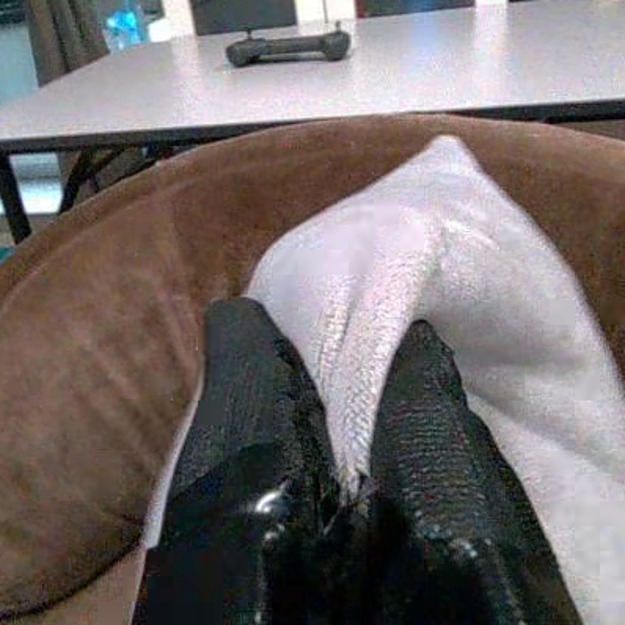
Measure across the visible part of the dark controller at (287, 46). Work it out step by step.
Actual size: about 20.4 cm
Opposite edges: (225, 51), (350, 43)
Size in pixels = sqrt((350 - 225)^2 + (51 - 43)^2) = 125 px
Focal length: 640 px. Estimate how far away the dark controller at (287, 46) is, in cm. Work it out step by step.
Distance = focal length * actual size / size in pixels = 640 * 20.4 / 125 = 104.4 cm
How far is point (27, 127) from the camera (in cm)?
92.0
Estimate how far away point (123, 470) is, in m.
0.637
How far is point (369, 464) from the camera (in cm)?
5.9
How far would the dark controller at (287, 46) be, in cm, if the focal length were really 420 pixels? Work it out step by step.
Distance = focal length * actual size / size in pixels = 420 * 20.4 / 125 = 68.5 cm
